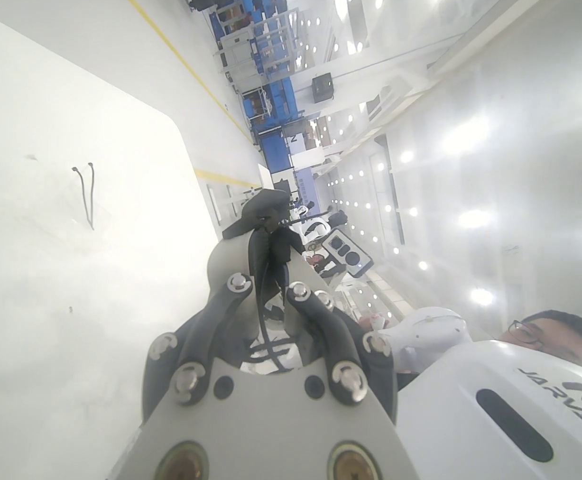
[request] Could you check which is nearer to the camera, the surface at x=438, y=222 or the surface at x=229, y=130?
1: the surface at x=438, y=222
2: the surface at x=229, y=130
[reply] 2
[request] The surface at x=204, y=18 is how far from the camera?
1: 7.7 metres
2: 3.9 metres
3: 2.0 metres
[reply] 2
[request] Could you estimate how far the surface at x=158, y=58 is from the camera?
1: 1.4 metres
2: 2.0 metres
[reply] 2
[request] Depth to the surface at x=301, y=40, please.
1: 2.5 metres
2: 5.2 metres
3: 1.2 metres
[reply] 2
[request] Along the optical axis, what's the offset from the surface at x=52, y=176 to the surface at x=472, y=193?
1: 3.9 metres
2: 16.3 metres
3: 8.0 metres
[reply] 1
